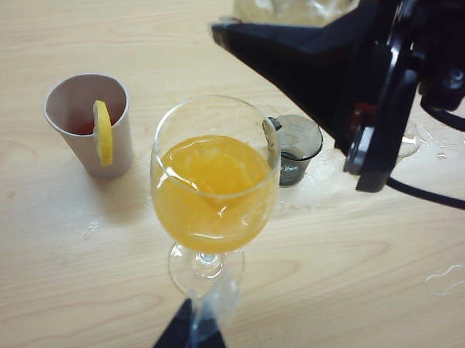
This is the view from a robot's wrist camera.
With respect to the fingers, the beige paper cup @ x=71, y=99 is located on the left.
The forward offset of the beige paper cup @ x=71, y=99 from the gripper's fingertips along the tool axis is 27 centimeters.
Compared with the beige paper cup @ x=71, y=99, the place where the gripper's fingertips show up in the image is lower.
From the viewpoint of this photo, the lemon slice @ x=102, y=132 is 27 centimeters away.
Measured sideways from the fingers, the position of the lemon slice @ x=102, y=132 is 9 centimeters to the left.
